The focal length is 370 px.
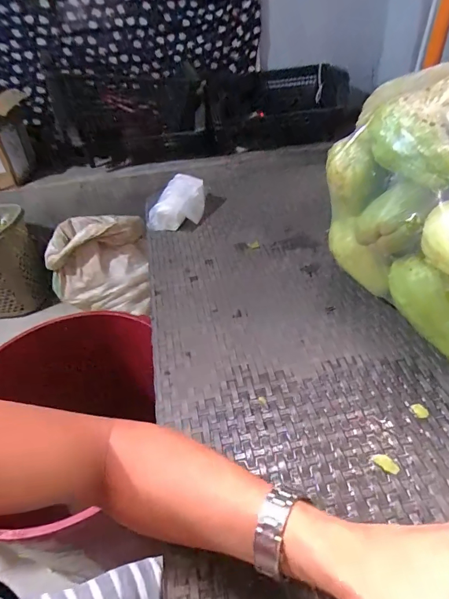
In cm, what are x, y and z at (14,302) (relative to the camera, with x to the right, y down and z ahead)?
(-83.8, 1.0, 149.6)

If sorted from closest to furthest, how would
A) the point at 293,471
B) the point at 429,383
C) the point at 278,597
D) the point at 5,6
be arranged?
the point at 278,597
the point at 293,471
the point at 429,383
the point at 5,6

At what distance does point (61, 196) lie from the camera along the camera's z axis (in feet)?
4.930

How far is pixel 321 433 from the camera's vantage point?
1.309 feet

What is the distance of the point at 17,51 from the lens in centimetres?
145.5

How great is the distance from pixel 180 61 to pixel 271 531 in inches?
68.32

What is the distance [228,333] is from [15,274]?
1228 mm

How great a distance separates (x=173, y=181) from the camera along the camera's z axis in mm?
758

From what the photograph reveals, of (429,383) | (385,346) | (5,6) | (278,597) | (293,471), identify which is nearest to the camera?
(278,597)

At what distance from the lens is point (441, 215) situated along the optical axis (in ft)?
1.237

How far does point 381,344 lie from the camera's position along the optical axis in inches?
18.71

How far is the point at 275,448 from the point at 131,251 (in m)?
1.096

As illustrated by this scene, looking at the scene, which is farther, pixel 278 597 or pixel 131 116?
pixel 131 116

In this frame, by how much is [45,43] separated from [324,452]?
1730mm

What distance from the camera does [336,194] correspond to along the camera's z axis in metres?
0.491

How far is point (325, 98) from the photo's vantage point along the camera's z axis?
1.607 metres

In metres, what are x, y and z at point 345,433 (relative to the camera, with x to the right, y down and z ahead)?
(0.128, 0.142, 0.398)

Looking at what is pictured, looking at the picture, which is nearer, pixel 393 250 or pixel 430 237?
pixel 430 237

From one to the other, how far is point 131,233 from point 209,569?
3.825 ft

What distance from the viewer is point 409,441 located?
1.256ft

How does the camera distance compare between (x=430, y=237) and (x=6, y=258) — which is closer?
(x=430, y=237)

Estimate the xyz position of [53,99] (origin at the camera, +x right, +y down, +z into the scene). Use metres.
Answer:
(-0.717, -0.836, 1.571)

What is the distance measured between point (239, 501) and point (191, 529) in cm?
4.9
